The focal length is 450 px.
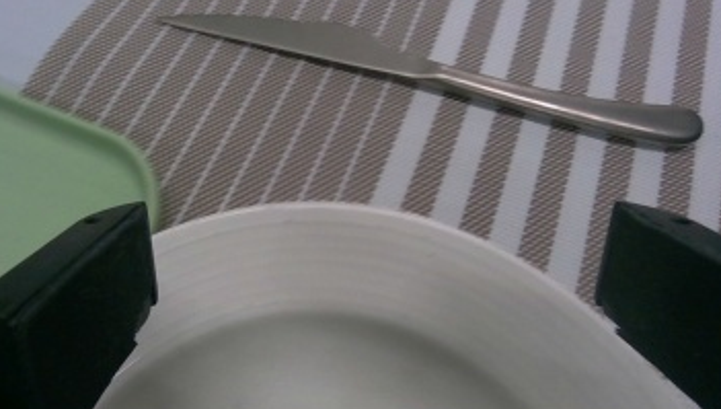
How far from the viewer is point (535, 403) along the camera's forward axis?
12.9 cm

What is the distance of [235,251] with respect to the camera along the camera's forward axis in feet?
0.424

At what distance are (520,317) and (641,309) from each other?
1.91 inches

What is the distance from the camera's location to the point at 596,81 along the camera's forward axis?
199mm

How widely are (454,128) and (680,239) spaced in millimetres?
116

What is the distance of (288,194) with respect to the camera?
170 millimetres

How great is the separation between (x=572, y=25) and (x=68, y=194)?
0.228 metres

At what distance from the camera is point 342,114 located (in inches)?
7.26

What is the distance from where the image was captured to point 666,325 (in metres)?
0.079

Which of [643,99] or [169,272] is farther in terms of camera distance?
[643,99]

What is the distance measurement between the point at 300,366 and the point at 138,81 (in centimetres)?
13.6

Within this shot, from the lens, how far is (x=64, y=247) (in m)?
0.068

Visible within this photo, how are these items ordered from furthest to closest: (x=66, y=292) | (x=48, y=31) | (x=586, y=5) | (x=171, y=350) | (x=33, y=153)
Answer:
(x=586, y=5)
(x=48, y=31)
(x=33, y=153)
(x=171, y=350)
(x=66, y=292)

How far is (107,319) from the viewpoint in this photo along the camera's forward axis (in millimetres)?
70

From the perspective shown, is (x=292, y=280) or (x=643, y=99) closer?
(x=292, y=280)

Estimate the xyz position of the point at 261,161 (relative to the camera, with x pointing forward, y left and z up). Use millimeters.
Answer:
(174, 39, 17)

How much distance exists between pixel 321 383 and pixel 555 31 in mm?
182

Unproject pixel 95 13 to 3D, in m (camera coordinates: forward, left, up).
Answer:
(0.194, 0.122, 0.088)

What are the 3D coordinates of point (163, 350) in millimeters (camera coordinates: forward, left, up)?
(124, 56, -41)

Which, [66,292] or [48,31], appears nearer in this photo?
[66,292]

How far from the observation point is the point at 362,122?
0.184 metres

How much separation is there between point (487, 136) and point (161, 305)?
137 millimetres

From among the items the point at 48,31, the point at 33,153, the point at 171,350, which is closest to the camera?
the point at 171,350
